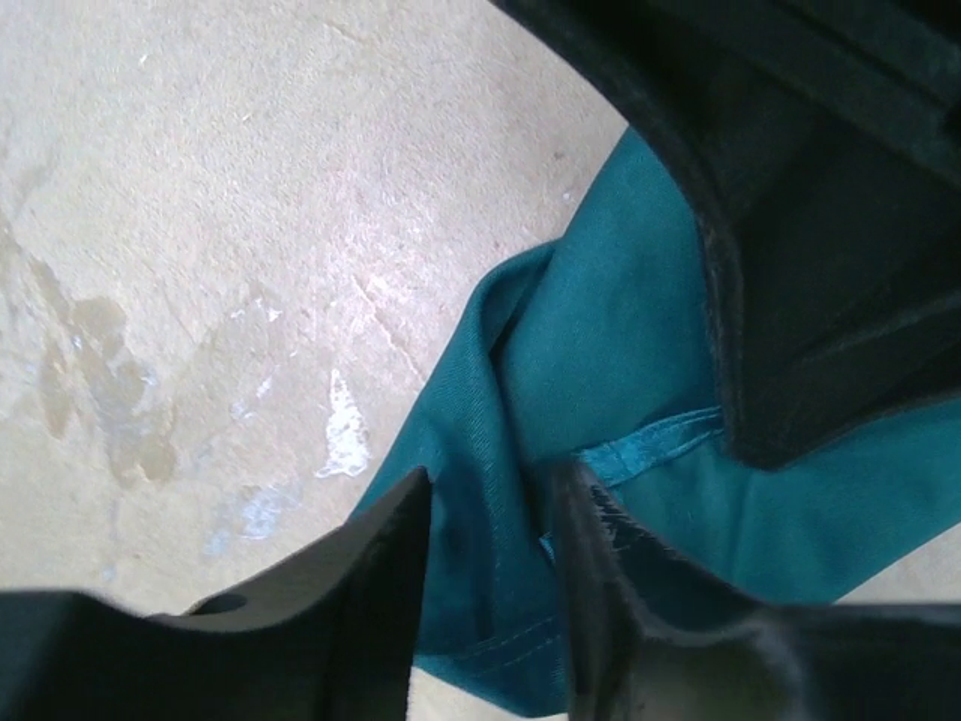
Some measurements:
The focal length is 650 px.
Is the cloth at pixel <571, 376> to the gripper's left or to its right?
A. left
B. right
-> B.
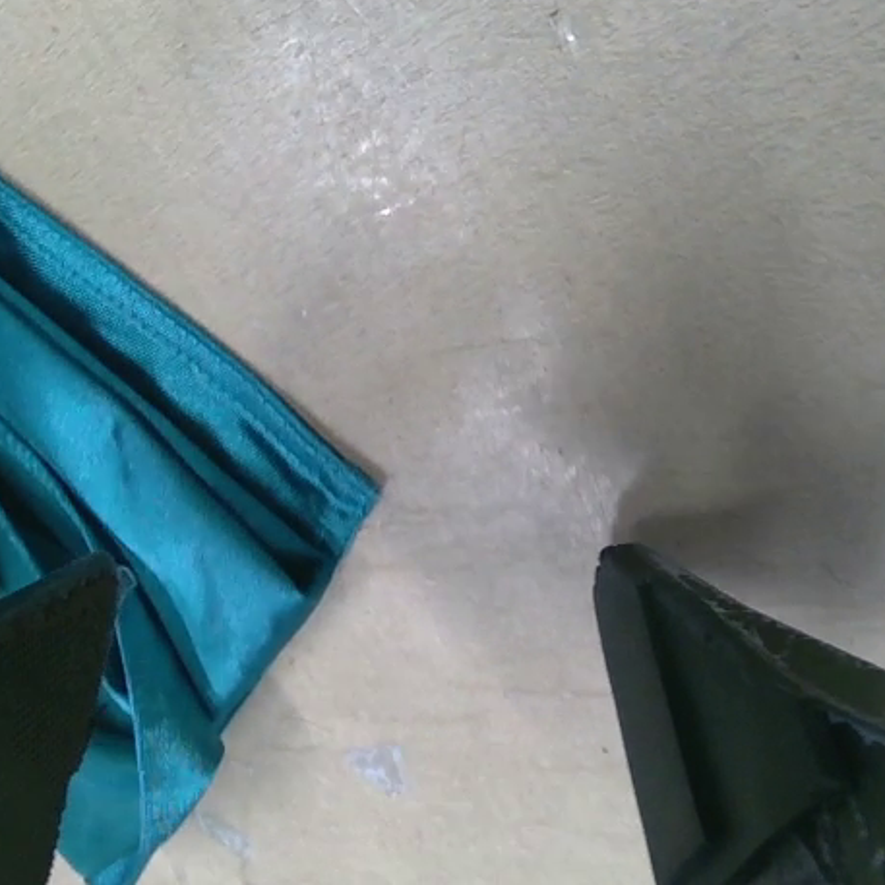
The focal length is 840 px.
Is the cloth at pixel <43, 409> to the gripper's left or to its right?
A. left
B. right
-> A.
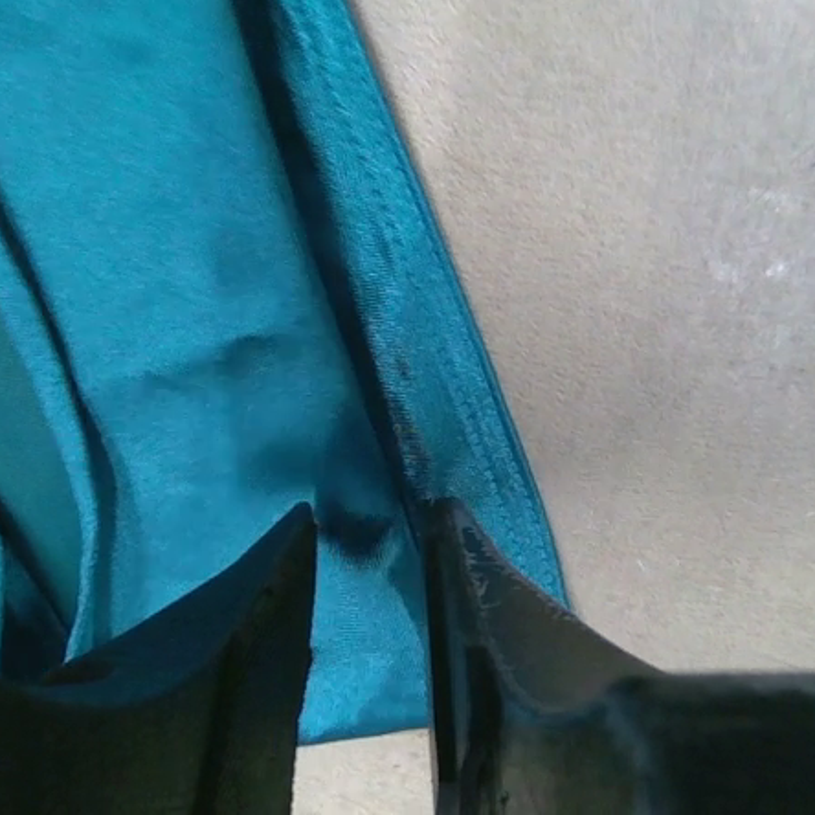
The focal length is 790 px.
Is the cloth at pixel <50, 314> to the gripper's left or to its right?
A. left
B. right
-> A.
